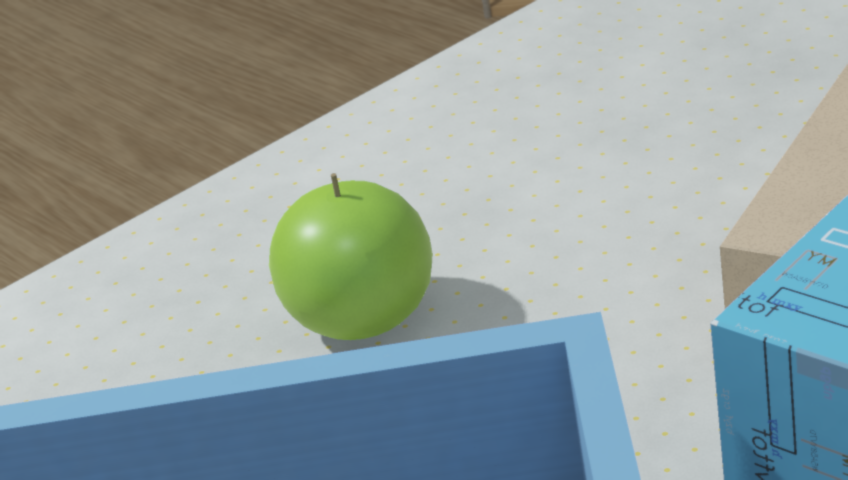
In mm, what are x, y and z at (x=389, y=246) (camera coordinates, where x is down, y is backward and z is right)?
(3, -761, -14)

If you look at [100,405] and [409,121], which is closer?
[100,405]

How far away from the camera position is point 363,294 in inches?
29.90

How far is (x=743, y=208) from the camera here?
83.5 centimetres

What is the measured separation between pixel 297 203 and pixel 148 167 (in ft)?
4.88

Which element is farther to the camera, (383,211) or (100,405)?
(383,211)

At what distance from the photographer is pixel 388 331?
0.80m

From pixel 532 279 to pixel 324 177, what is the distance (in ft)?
0.47

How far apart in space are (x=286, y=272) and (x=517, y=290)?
0.10m

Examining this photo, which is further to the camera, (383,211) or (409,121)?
(409,121)

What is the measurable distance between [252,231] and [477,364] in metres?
0.41

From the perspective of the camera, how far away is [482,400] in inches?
19.34

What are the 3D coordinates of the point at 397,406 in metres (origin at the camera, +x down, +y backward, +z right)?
(0.043, -0.491, -0.007)

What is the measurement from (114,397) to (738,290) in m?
0.29

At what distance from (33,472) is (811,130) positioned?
384mm

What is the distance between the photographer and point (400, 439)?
49.6 cm

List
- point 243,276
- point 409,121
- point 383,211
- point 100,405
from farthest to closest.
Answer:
point 409,121
point 243,276
point 383,211
point 100,405

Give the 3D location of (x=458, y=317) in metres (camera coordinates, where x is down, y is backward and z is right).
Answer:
(0.032, -0.798, 0.014)

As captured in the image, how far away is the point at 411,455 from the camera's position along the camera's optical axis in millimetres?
499

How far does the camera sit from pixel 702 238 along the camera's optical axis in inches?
32.28

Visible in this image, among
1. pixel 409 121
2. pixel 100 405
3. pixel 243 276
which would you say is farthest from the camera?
pixel 409 121

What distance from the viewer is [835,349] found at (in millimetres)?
462

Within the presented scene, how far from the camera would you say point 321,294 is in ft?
2.50
